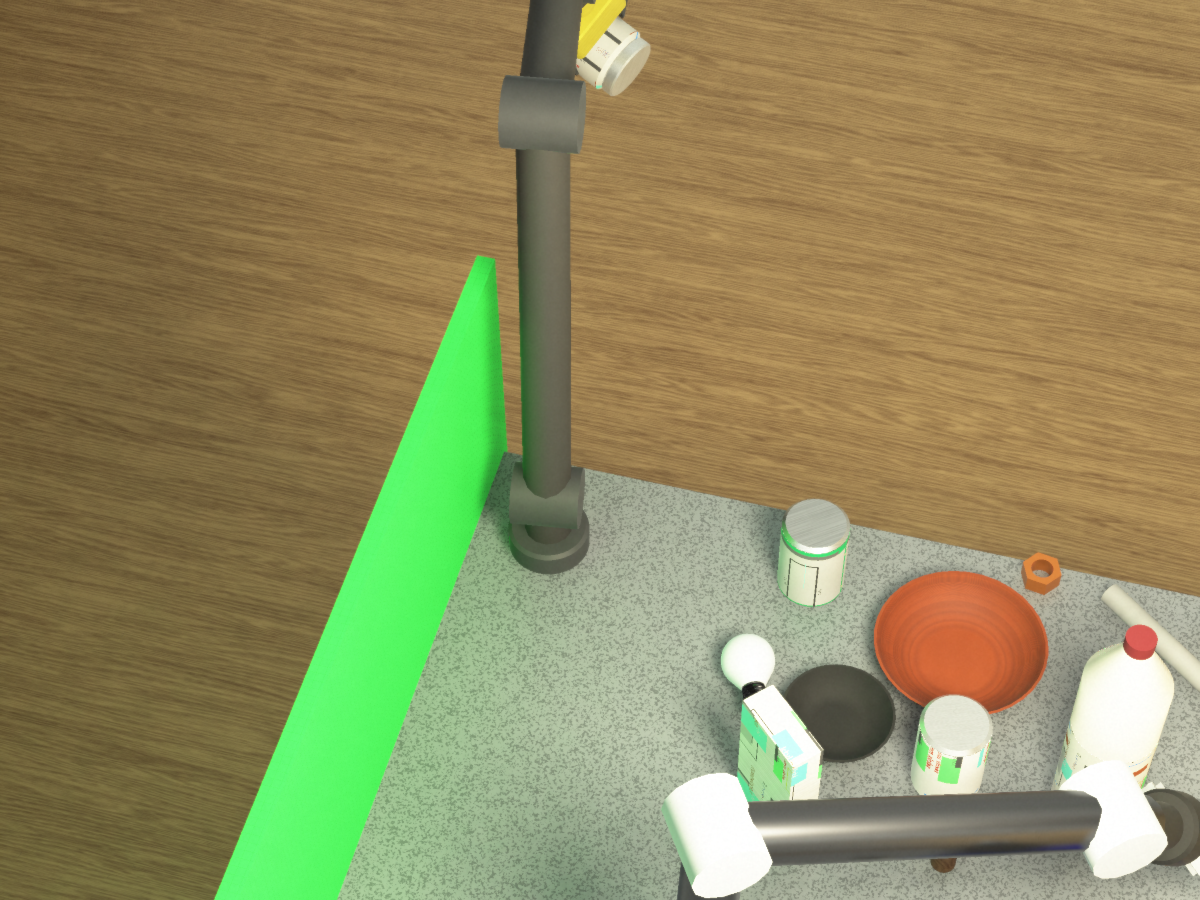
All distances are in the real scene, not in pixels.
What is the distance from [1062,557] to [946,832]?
69.12 inches

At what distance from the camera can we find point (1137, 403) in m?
3.992

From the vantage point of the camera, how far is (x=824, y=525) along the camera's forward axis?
8.577 ft

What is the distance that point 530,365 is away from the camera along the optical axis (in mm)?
2502

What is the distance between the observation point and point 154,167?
4.348 m

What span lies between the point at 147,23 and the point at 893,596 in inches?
97.11

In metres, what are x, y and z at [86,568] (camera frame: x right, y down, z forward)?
(-0.807, 0.186, 3.808)

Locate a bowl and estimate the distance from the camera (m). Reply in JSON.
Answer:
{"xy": [961, 640], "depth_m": 2.648}

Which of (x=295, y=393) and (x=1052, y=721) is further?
(x=295, y=393)

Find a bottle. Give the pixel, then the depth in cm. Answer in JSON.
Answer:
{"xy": [1118, 708], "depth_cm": 231.4}

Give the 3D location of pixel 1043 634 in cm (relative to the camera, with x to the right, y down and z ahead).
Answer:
(47.7, 19.9, 260.8)

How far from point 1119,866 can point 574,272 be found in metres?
2.183

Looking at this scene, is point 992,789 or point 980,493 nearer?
point 992,789

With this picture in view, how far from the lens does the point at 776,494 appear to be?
3.884 meters

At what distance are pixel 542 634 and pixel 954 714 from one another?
472mm

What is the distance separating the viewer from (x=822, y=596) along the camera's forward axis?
8.738ft

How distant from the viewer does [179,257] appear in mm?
4213

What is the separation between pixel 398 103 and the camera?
4442 millimetres
